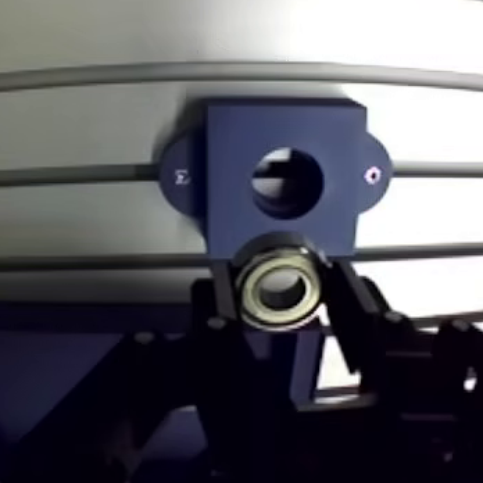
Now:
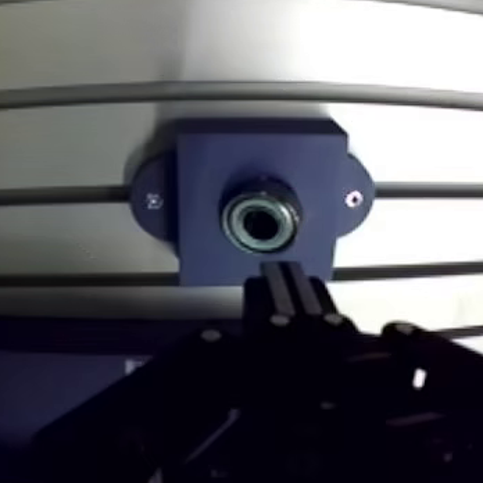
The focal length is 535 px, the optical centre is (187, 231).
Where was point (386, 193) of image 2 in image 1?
[403, 172]
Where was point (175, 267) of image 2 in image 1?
[203, 247]
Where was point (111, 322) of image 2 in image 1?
[137, 306]
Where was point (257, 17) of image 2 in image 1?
[271, 2]
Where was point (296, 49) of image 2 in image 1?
[315, 32]
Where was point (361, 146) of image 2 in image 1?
[377, 126]
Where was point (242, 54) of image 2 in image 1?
[264, 37]
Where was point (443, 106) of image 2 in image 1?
[453, 87]
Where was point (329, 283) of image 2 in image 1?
[351, 265]
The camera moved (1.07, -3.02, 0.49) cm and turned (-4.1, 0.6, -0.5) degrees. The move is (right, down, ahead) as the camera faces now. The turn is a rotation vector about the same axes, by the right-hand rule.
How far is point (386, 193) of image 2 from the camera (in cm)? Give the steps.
In image 1: (403, 172)
Lens distortion: too large to triangulate
Estimated depth ≈ 26.6 cm
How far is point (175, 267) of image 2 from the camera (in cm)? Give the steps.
In image 1: (203, 247)
Lens distortion: small
Without the rotation = (203, 247) rotated by (4.1, -0.6, 0.5) degrees = (197, 209)
Shift in y = 209 − 267 = -58 px
Pixels from centre = 209 − 231 = -22 px
Depth = (focal length × move down − pixels from centre × move ahead) / shift = (535 × (-3.02) − (-22) × 0.49) / (-58) = (-1615.7 − (-10.78)) / (-58) = -1604.92 / (-58) = 27.7 cm
